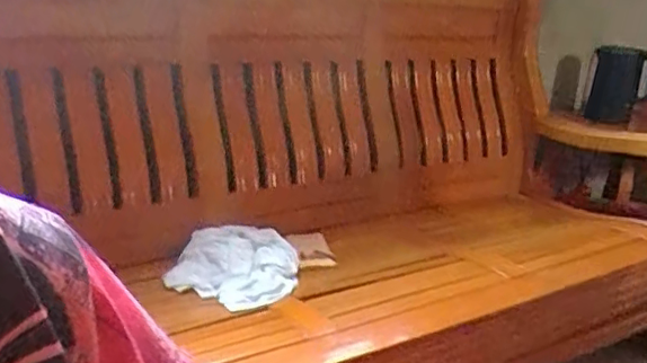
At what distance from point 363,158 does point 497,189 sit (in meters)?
0.33

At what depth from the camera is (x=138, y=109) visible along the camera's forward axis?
1269mm

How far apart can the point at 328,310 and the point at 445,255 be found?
334 mm

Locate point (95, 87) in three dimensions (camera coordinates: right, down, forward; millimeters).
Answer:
(-400, -165, 1125)

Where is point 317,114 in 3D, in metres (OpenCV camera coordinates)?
(-0.014, -0.152, 1.458)

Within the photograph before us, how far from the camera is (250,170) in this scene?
140.1cm

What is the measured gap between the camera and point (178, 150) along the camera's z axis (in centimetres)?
130.9

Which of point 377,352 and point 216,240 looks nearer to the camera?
point 377,352

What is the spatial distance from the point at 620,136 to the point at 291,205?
730 mm

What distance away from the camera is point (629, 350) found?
140.3 cm

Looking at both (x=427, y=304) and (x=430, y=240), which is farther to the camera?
(x=430, y=240)

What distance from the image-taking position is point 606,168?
1892 millimetres

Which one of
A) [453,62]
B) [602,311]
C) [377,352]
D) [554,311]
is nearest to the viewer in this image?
[377,352]

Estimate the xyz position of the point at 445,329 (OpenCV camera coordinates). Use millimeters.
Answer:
(199, 241, 1043)

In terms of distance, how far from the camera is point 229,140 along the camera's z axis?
1387mm

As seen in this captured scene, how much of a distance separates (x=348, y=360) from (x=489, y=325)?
0.29 m

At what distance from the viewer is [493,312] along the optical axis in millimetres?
1101

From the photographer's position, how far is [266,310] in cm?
105.7

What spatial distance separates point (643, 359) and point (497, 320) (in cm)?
53.0

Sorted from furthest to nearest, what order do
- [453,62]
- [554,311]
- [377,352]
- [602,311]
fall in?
1. [453,62]
2. [602,311]
3. [554,311]
4. [377,352]

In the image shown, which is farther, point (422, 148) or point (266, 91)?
point (422, 148)

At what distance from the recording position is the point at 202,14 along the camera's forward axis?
4.159 feet

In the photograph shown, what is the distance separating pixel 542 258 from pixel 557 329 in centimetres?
13.8
